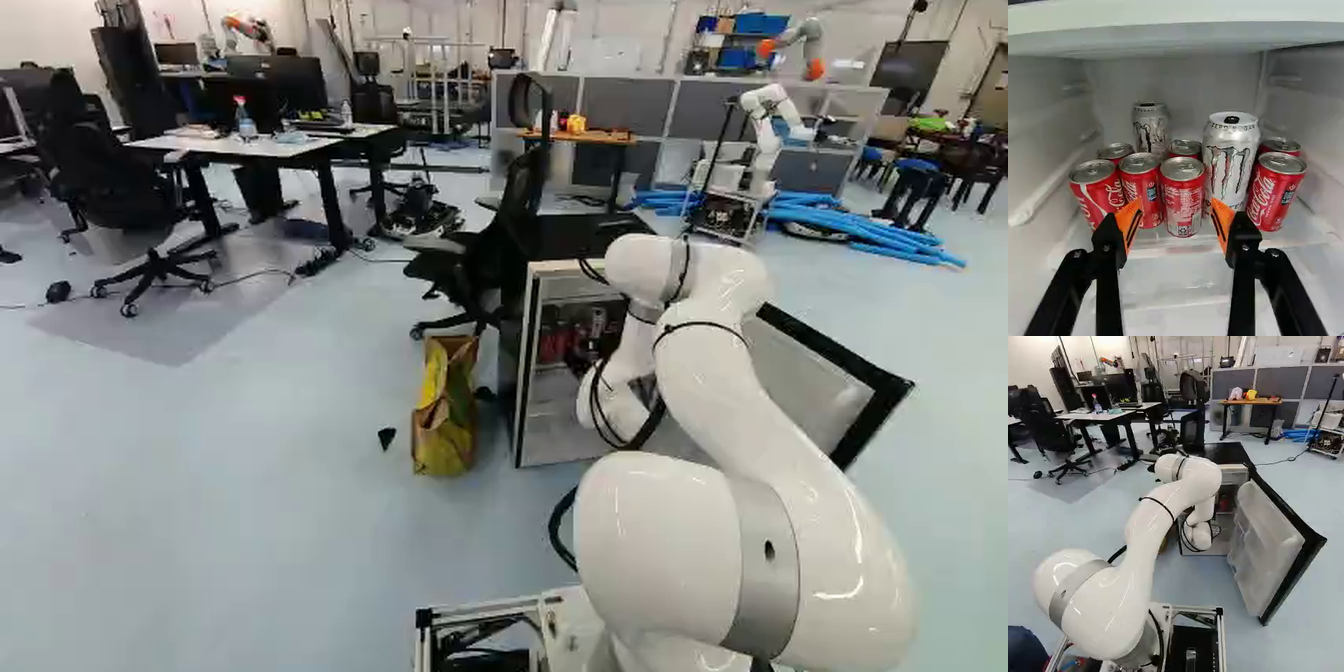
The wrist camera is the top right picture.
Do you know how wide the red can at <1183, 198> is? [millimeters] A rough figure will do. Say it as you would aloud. forty-nine millimetres
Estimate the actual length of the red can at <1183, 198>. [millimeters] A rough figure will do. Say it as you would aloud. one hundred five millimetres
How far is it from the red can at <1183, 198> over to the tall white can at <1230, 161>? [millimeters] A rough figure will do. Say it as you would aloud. seventy-four millimetres
